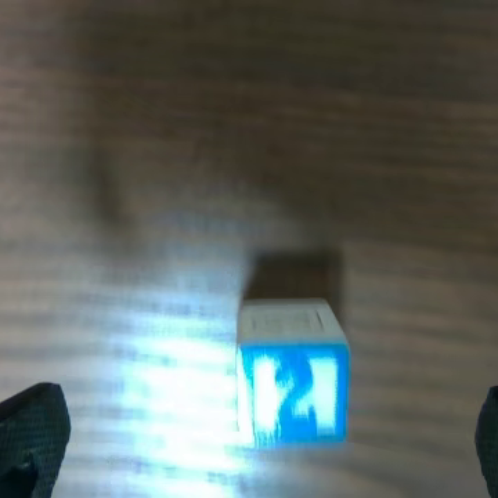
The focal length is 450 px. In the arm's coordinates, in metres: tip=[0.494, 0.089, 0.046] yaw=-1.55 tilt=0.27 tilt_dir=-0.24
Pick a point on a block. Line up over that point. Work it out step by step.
Block: pixel (291, 338)
Spot straight below the gripper: (259, 364)
Gap right in the picture ≈ 0.009 m
Gap up in the picture ≈ 0.006 m
Picture right, in the arm's axes = (cos(yaw), sin(yaw)) = (cos(-1.55), sin(-1.55)) = (0.021, -1.000)
Picture up, in the arm's axes = (-sin(yaw), cos(yaw)) = (1.000, 0.021)
Move = gap right · picture right + gap up · picture up = 0.009 · (0.021, -1.000) + 0.006 · (1.000, 0.021) = (0.006, -0.009) m
Goal = tip + move = (0.494, 0.089) + (0.006, -0.009) = (0.500, 0.080) m
Length of the move = √(0.006² + (-0.009)²) = 0.011 m
Lined up to begin with (within 0.02 m)? 0.011 < 0.02, so yes
